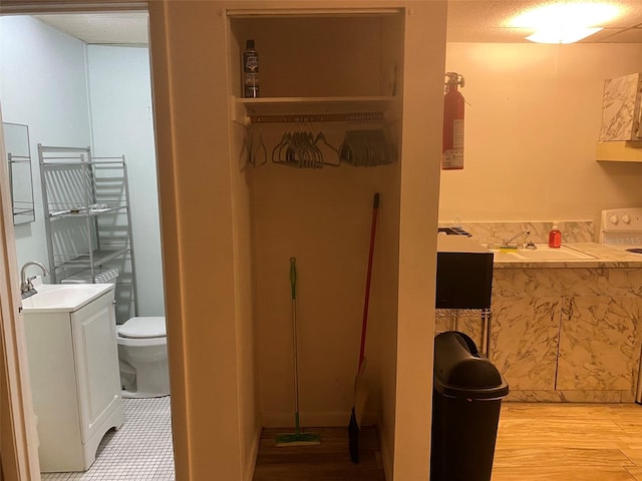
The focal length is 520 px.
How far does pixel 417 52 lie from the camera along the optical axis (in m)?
1.83

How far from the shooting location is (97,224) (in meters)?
3.92

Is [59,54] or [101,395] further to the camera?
[59,54]

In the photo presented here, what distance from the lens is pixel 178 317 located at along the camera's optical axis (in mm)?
1944

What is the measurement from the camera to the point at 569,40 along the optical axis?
3.15m

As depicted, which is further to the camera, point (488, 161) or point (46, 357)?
point (488, 161)

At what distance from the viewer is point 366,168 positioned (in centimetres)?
262

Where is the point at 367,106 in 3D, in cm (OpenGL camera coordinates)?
(21, 60, -234)

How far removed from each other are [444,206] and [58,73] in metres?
2.73

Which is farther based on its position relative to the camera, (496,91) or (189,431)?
(496,91)

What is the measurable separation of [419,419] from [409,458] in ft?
0.56

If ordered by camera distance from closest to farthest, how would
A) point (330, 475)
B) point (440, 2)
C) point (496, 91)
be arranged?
point (440, 2) → point (330, 475) → point (496, 91)

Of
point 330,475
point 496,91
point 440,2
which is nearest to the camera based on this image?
point 440,2

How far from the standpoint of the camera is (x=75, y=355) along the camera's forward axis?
2582 mm

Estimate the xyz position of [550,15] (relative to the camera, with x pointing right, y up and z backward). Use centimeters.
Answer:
(121, 118, -272)

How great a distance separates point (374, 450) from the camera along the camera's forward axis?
104 inches

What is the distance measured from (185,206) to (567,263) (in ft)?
7.37

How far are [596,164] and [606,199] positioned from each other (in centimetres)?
25

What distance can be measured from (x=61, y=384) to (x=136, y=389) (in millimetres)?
1004

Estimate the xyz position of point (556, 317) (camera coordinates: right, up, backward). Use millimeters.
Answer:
(1417, -462, -3119)

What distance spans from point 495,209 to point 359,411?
5.74 ft

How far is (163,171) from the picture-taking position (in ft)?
6.13

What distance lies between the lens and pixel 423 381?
203cm
